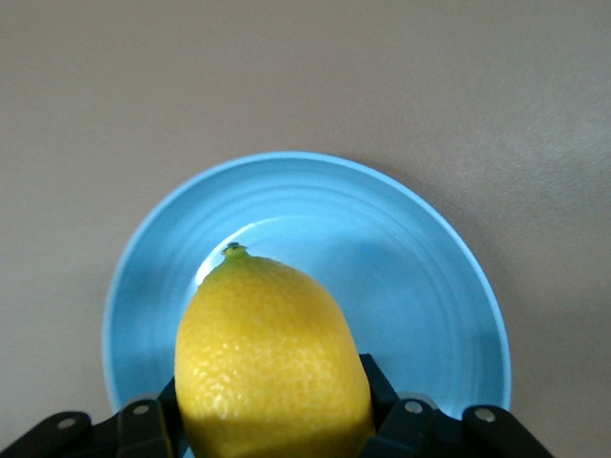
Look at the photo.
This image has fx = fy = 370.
Prompt: which of the spot at (327, 267) and the lemon at pixel (273, 354) does the camera see from farther away
Response: the spot at (327, 267)

Prompt: which of the spot at (384, 312) and the spot at (281, 324) does the camera see from farther away
Response: the spot at (384, 312)

Prompt: which of the blue plate at pixel (429, 285) and the spot at (115, 385) does the camera see from farther away
Response: the spot at (115, 385)

Prompt: What distance separates the blue plate at pixel (429, 285) from the spot at (384, 312)?
Response: 1.0 in

Prompt: what depth is the spot at (404, 51) at
Response: 7.1 in

Prompt: Is the spot at (390, 266) less than 5.4 in away from where the picture was taken?
Response: no

Prompt: What's the depth of the spot at (562, 187) in this frame?
Response: 6.6 in

